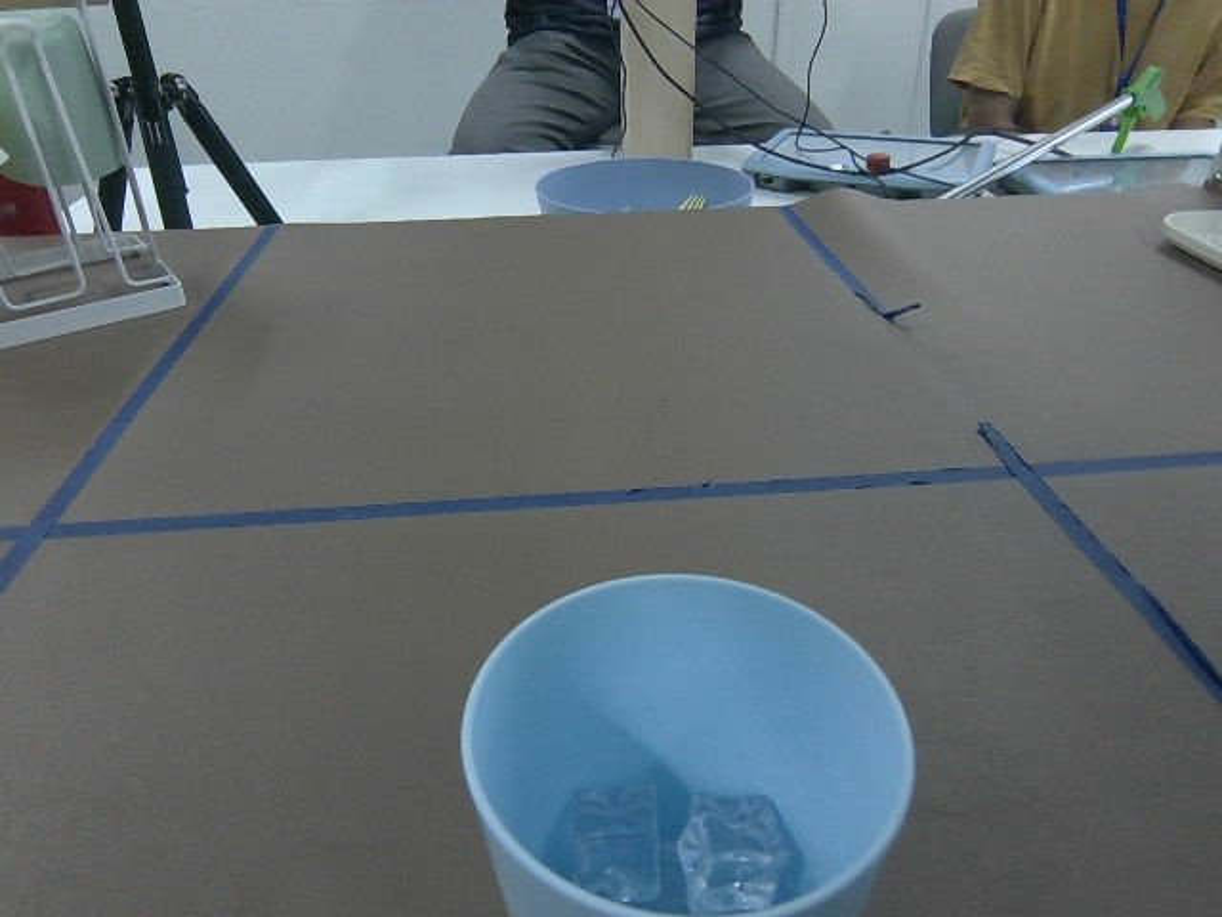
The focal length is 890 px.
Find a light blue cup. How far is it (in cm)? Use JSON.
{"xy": [694, 682], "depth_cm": 19.2}
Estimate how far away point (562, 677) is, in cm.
18.5
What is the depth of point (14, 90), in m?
0.482
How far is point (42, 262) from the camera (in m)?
0.590
